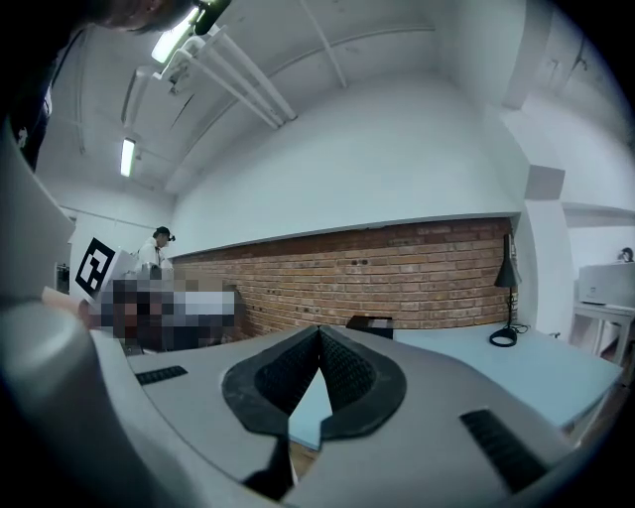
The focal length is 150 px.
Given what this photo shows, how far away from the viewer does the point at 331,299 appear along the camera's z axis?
1.050 meters

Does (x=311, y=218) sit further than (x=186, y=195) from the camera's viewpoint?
No

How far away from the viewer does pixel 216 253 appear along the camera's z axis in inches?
71.93

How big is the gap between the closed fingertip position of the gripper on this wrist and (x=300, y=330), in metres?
0.010

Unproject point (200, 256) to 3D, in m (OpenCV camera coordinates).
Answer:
(-1.895, 0.067, 2.073)

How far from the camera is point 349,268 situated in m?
1.024

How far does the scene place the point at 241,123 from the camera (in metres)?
1.595

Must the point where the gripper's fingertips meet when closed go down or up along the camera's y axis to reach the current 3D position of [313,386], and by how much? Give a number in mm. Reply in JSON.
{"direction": "down", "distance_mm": 395}

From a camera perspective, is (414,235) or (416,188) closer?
(416,188)

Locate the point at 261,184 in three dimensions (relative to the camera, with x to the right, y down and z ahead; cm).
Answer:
(-56.4, -68.4, 137.3)

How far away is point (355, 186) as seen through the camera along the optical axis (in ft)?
3.080

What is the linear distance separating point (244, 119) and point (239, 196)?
122.1 cm

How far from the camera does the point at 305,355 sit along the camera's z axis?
0.087 m

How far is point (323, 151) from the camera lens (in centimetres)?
109.4

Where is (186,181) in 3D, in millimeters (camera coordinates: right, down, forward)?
(-3019, -1635, 2583)

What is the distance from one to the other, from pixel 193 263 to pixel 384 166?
3.026 meters

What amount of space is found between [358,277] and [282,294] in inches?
26.20

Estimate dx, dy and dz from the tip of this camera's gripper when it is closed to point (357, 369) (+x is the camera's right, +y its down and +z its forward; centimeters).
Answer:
(2.7, 0.5, -4.4)

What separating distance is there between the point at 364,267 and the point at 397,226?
1.145ft

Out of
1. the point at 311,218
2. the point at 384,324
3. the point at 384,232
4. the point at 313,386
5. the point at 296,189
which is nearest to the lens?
the point at 313,386

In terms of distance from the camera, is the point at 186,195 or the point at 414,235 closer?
the point at 414,235

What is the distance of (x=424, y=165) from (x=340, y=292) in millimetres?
1014

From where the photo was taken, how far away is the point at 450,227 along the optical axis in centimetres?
75.8

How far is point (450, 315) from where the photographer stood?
0.695 m

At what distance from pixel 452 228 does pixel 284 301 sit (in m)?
1.358

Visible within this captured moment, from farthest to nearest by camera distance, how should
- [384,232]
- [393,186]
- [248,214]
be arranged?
1. [248,214]
2. [384,232]
3. [393,186]

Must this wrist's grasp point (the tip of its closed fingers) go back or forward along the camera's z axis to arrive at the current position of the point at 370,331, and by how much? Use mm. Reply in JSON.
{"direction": "forward", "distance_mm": 609}
